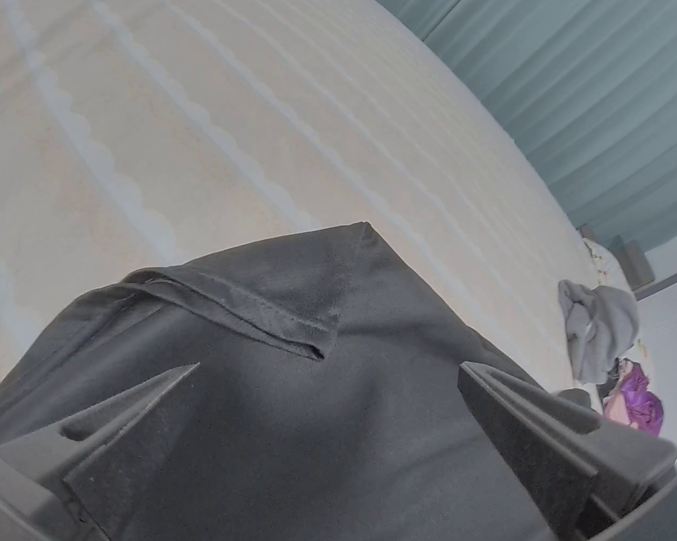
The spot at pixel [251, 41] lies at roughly 22.7 cm from the camera.
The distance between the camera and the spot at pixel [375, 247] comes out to 18.6 cm.
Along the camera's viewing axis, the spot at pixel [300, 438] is 12.3 cm out.
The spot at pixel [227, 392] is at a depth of 11.2 cm.
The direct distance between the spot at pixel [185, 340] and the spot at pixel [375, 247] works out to 12.7 cm.
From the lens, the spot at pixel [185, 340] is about 10.6 cm away.
